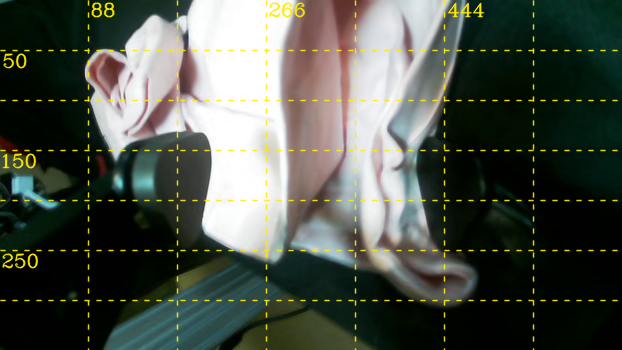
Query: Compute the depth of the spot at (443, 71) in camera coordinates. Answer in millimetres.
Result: 89 mm
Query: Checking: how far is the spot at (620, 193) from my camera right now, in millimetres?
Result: 78 mm
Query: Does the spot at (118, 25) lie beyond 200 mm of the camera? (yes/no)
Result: yes
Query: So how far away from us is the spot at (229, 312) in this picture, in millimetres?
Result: 348 mm
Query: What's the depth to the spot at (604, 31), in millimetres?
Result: 70 mm
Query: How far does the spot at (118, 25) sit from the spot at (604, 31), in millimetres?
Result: 415 mm
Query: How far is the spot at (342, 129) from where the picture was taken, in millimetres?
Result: 113 mm
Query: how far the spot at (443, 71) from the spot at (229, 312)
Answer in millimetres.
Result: 369 mm
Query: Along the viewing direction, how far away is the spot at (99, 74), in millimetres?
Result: 202 mm
